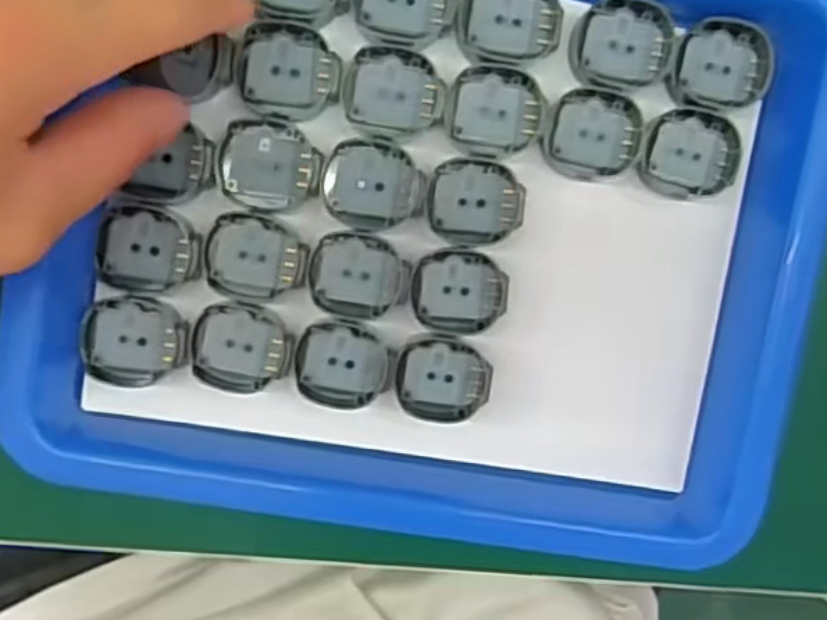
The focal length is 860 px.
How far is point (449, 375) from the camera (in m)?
0.25
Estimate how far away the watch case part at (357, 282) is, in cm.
24.7
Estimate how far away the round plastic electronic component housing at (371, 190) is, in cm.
24.3
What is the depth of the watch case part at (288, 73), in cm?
23.7
